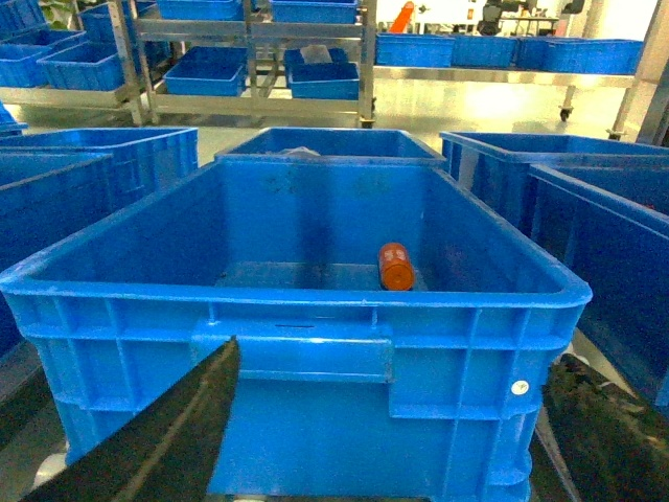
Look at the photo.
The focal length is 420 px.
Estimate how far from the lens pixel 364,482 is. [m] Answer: 0.274 m
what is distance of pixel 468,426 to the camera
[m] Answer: 0.255 m
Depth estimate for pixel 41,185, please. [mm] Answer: 467 mm
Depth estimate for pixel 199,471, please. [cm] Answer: 8.0 cm
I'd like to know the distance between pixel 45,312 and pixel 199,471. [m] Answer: 0.191 m
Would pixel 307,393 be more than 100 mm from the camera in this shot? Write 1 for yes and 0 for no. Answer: 1
